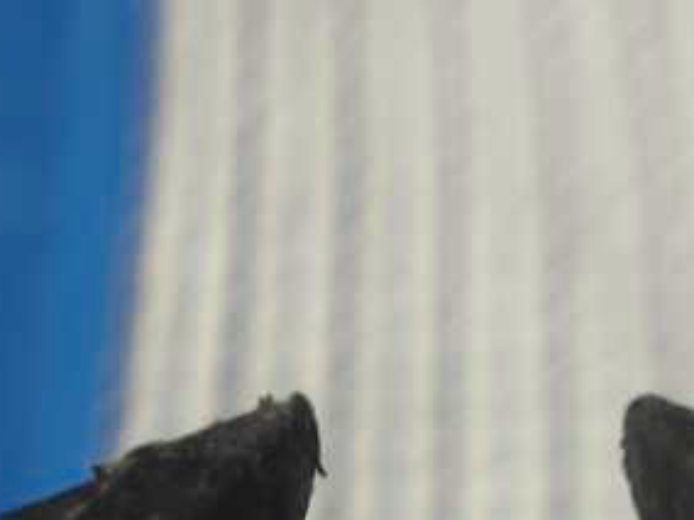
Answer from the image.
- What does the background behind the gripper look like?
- It is mostly a pale, off-white area, with a blue area on the left side.
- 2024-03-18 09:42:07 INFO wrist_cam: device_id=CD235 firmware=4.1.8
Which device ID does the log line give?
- The device ID in the log line is CD235.
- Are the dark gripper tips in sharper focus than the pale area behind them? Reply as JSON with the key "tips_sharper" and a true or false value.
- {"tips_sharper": true}
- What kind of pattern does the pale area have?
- It has soft, roughly vertical stripes in lighter and darker shades.
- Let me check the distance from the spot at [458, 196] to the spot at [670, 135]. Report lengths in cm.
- around 6.3 cm
